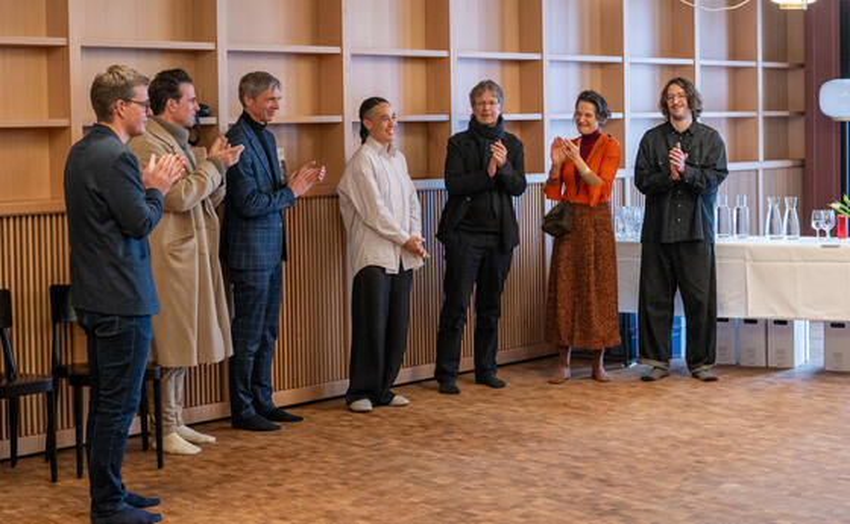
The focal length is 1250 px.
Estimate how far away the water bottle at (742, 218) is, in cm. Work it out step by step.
Endpoints: (740, 194), (743, 237)
Actual size: about 27.0 cm
Size in pixels = sqrt((743 - 740)^2 + (237 - 194)^2) = 43 px
Depth = focal length * actual size / size in pixels = 1250 * 27.0 / 43 = 784.9 cm
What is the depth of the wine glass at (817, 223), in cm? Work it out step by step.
Endpoints: (817, 209), (816, 237)
Actual size: about 16.5 cm
Size in pixels = sqrt((817 - 816)^2 + (237 - 209)^2) = 28 px
Depth = focal length * actual size / size in pixels = 1250 * 16.5 / 28 = 736.6 cm
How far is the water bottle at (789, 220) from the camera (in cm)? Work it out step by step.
Endpoints: (791, 196), (791, 238)
Actual size: about 26.1 cm
Size in pixels = 238 - 196 = 42 px
Depth = focal length * actual size / size in pixels = 1250 * 26.1 / 42 = 776.8 cm
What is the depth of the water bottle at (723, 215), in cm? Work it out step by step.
Endpoints: (722, 195), (724, 237)
Actual size: about 26.9 cm
Size in pixels = sqrt((724 - 722)^2 + (237 - 195)^2) = 42 px
Depth = focal length * actual size / size in pixels = 1250 * 26.9 / 42 = 800.6 cm
